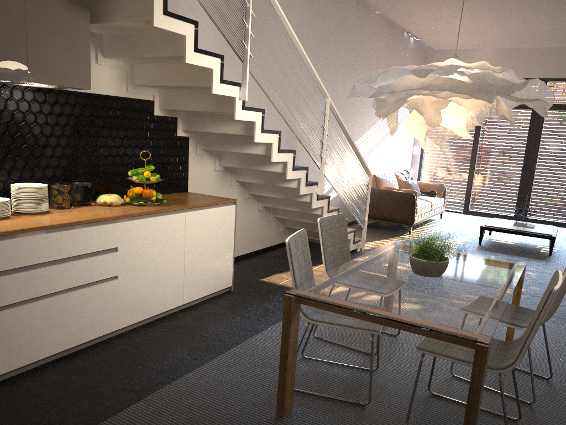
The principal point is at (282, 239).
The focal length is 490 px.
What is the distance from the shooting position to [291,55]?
4.29m

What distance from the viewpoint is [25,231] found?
280 centimetres

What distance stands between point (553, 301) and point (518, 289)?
0.70 meters

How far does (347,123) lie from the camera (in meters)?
7.84

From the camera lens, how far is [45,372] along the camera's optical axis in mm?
2978

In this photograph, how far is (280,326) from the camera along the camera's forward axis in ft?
12.8

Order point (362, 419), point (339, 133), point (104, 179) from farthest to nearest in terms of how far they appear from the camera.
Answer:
point (339, 133) → point (104, 179) → point (362, 419)

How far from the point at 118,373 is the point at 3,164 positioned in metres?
1.56

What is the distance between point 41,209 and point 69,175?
506 millimetres

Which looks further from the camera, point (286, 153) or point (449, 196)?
point (449, 196)

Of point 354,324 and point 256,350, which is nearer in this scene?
point 354,324

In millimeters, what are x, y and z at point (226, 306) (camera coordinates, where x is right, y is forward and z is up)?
(-491, 4280, -589)

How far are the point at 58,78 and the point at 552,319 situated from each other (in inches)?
178

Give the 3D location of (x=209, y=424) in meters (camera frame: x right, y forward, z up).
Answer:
(-0.39, 2.56, -0.97)

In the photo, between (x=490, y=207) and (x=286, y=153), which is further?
(x=490, y=207)

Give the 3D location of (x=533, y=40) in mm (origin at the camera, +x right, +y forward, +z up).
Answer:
(4494, 8774, 3569)

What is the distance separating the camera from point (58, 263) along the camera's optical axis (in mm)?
3041

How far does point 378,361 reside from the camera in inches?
127

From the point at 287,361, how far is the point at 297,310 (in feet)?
0.89

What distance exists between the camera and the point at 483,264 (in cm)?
341

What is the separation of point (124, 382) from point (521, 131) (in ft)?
32.4

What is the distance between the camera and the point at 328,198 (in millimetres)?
5570

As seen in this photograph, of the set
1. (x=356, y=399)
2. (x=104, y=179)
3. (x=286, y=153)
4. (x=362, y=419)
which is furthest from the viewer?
(x=286, y=153)
